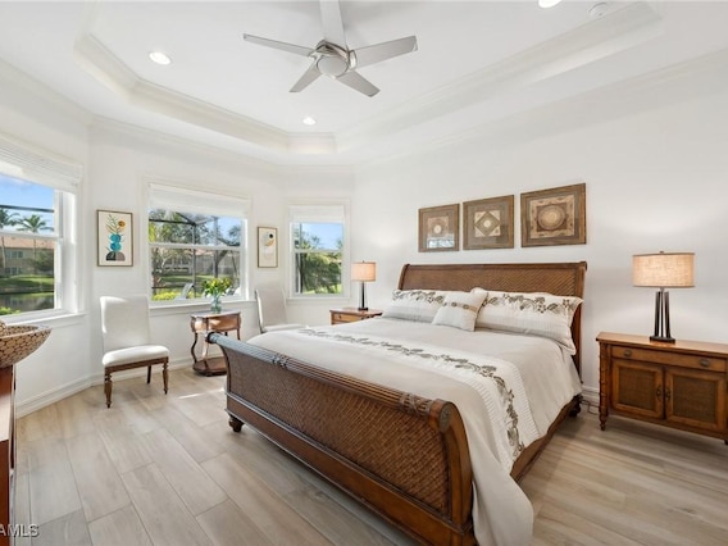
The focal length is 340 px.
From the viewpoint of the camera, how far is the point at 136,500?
6.11 ft

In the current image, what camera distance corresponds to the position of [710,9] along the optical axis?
7.31ft

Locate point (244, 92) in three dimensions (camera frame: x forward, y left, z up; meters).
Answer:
(3.39, 1.21, 1.81)

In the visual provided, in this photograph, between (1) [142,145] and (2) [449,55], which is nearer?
(2) [449,55]

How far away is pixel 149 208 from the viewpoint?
403cm

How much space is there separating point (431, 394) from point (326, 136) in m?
3.93

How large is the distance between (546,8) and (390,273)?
3.22 m

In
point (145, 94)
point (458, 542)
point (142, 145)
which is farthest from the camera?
point (142, 145)

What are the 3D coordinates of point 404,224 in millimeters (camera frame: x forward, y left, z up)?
(4695, -555, 664)

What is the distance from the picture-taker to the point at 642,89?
9.59 feet

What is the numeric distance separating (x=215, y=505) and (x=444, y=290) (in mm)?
2974

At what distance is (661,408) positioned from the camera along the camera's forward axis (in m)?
2.44

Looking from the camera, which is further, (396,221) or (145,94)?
(396,221)

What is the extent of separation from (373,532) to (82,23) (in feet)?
12.1

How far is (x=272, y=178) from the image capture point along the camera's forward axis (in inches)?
203

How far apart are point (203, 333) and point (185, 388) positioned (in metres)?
0.95

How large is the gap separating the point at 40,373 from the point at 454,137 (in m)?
4.84

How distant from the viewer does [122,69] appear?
3015 mm

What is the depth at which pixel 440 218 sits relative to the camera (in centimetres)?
427

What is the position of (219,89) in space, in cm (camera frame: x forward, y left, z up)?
(332, 142, 181)

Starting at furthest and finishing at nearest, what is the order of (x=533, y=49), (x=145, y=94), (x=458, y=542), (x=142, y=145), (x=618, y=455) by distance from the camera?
(x=142, y=145)
(x=145, y=94)
(x=533, y=49)
(x=618, y=455)
(x=458, y=542)

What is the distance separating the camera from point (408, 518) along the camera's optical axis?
1.55 m
